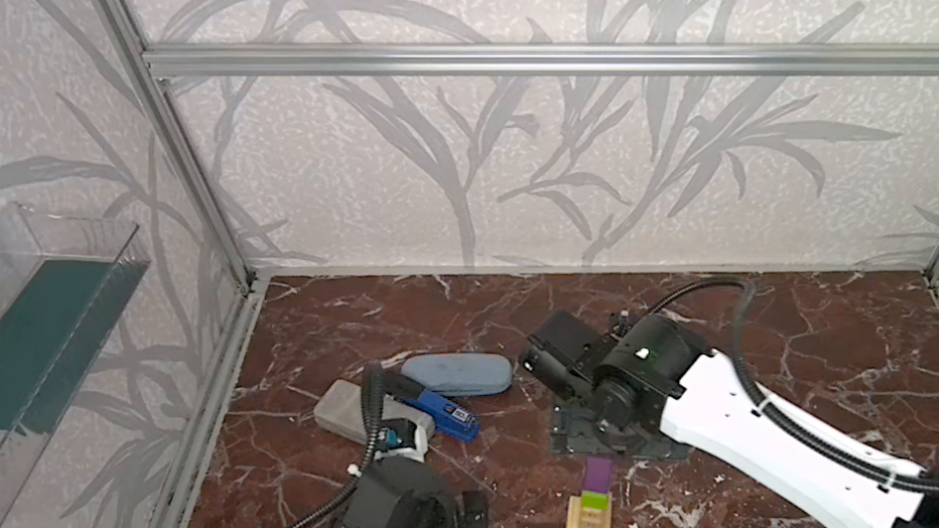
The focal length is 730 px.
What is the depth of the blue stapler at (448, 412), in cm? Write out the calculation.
True span: about 10.3 cm
Opposite edges: (422, 386), (474, 438)
Span in the image = sqrt((474 - 422)^2 + (438 - 386)^2) = 74 px
Distance = focal length * true span / span in the image = 730 * 10.3 / 74 = 101.6 cm
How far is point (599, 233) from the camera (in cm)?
123.2
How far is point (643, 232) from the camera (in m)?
1.23
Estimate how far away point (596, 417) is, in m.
0.62
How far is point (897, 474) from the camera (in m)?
0.49
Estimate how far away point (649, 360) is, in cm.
55.6
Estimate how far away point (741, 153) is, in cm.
111.5
